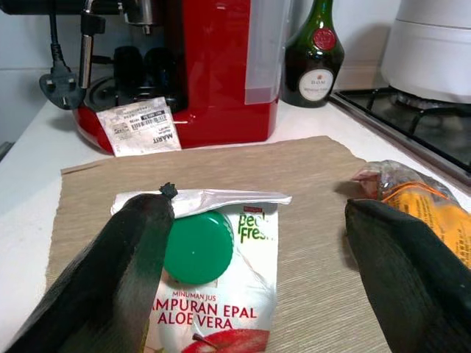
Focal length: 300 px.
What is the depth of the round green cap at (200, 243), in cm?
11.7
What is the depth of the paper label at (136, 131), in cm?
32.6
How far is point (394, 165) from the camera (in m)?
0.264
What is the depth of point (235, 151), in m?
0.365
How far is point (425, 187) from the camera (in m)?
0.231
